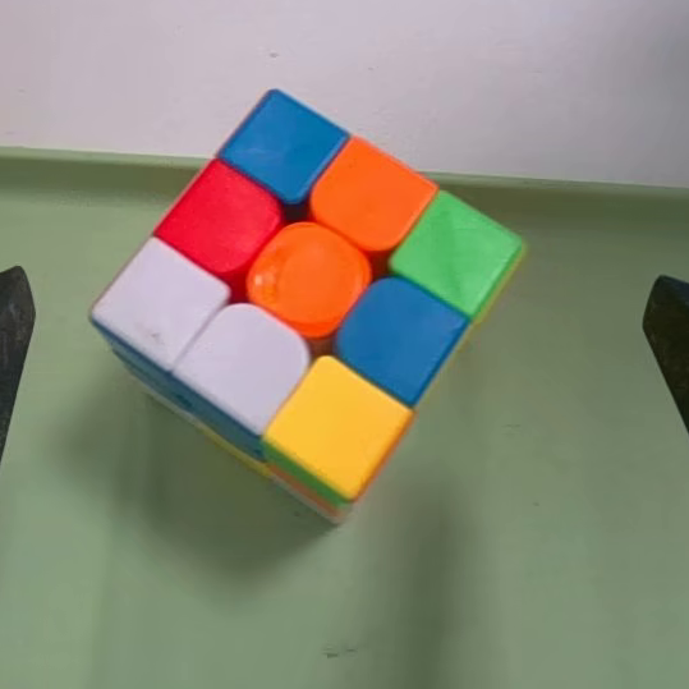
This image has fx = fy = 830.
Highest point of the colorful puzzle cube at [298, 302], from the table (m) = 0.06
